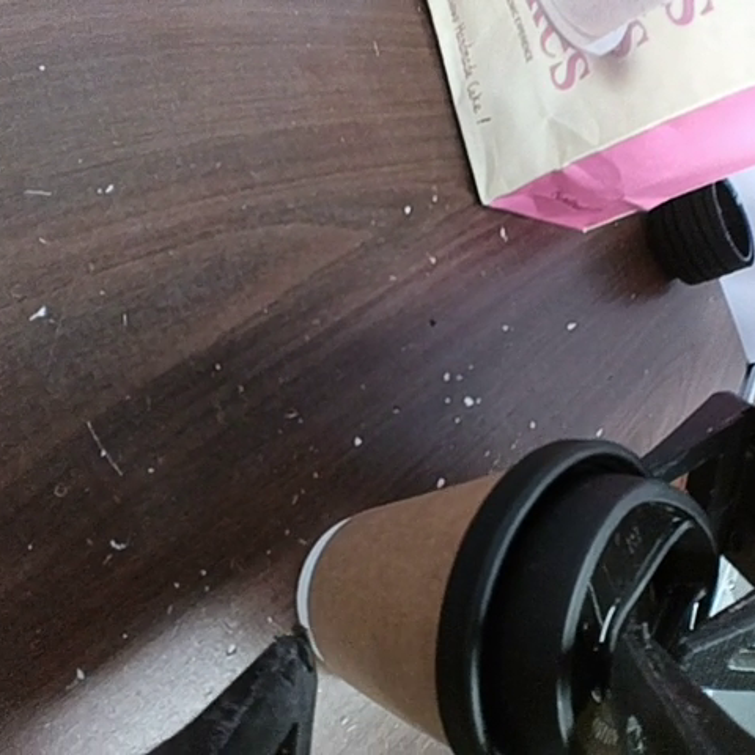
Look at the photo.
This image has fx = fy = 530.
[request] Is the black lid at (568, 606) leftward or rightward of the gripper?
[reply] right
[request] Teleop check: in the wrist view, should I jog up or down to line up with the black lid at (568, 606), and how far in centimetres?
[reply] 1.5 up
